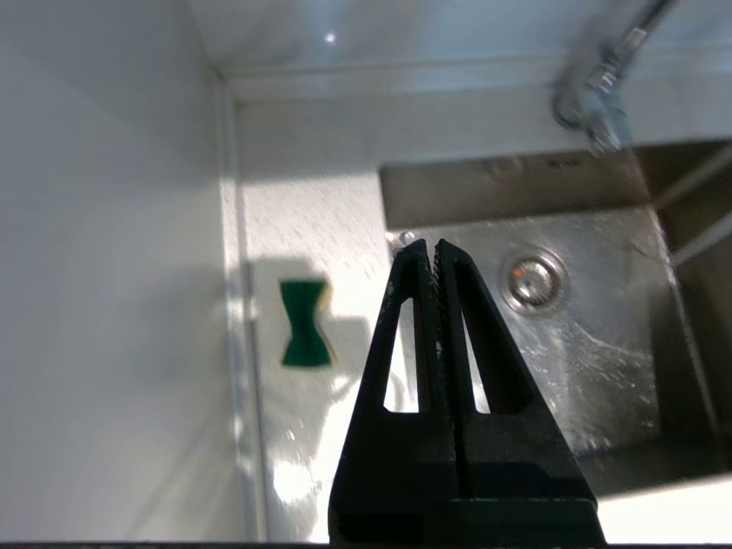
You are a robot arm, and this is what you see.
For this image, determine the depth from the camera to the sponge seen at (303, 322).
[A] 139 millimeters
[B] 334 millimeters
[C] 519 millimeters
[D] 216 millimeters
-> C
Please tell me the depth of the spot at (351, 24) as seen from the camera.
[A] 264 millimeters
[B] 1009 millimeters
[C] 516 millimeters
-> C
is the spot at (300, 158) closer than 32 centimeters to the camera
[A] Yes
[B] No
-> B
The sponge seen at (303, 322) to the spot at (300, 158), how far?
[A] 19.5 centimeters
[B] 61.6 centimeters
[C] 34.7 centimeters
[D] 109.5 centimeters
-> A
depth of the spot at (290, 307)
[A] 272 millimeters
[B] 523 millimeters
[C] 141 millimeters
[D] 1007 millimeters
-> B
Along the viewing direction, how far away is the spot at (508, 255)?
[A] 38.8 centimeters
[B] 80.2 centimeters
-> B
